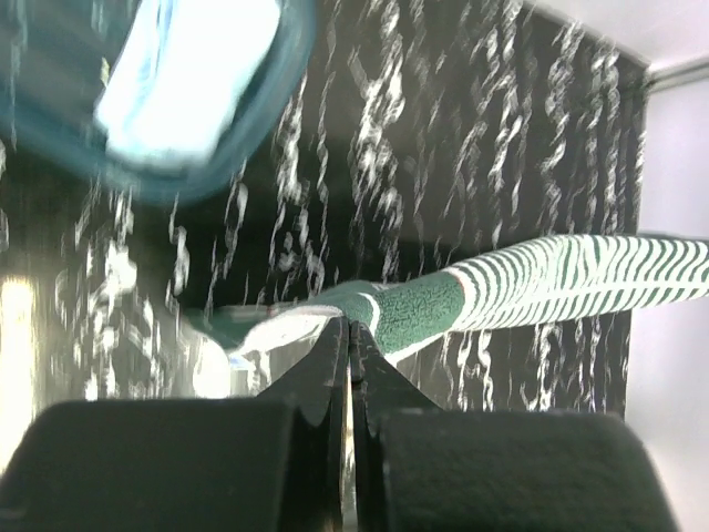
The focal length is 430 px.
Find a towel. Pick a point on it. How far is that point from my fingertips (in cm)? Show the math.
Where the fingertips would meet: at (350, 326), depth ≈ 14.9 cm
Towel: at (193, 54), depth ≈ 34.2 cm
Forward = object depth − fingertip depth = 34.2 − 14.9 = 19.3 cm
Right of the fingertips ≈ -12.8 cm
Down from the fingertips ≈ -19.2 cm
Total distance = √(forward² + right² + down²) = √(19.3² + (-12.8)² + (-19.2)²) = 30.1 cm
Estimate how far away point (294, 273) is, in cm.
47.1
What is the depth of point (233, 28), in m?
0.355
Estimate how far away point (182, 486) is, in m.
0.030
